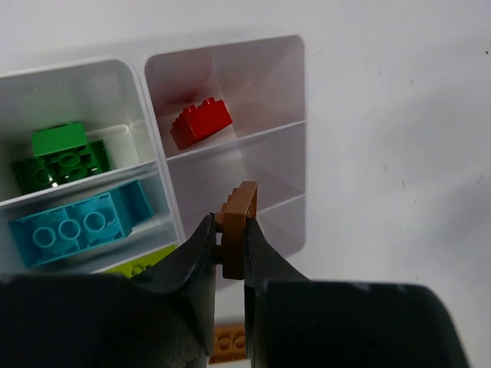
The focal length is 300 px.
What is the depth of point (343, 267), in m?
0.341
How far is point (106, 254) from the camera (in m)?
0.202
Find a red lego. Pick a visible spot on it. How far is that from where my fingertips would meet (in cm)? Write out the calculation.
Where the fingertips would meet: pixel (232, 221), depth ≈ 14.9 cm
Red lego: pixel (195, 124), depth ≈ 21.5 cm
Ahead = object depth − fingertip depth = 21.5 − 14.9 = 6.6 cm
Right of the fingertips ≈ -2.9 cm
Down from the fingertips ≈ -6.2 cm
Straight-line distance = √(ahead² + right² + down²) = √(6.6² + (-2.9)² + (-6.2)²) = 9.5 cm
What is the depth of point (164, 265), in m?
0.086
